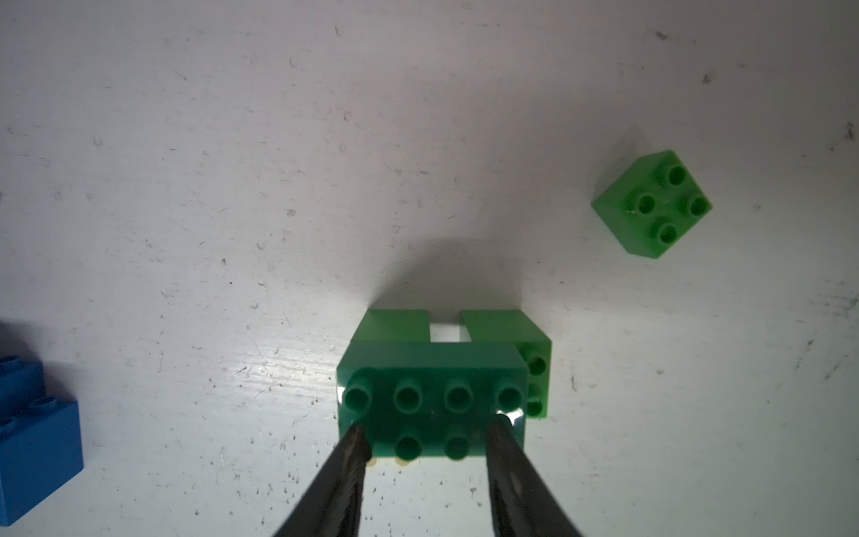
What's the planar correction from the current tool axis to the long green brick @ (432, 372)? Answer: Shift it 0.0 inches right and 0.7 inches up.
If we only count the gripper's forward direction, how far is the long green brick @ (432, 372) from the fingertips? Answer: Estimated 0.3 inches.
